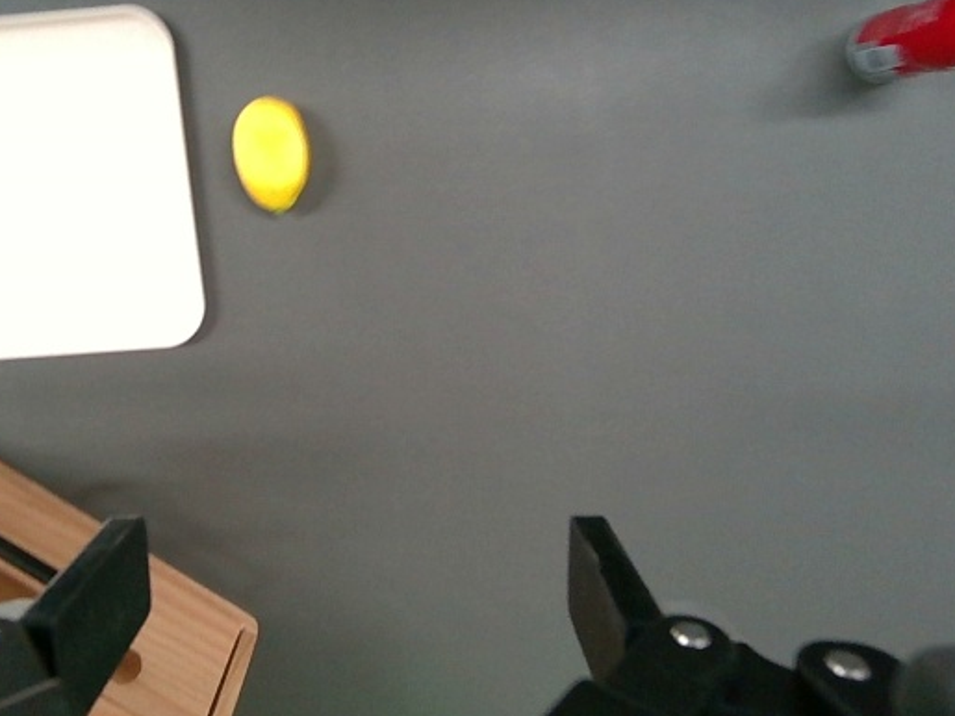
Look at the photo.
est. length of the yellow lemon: 8.4cm
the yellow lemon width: 5.5cm
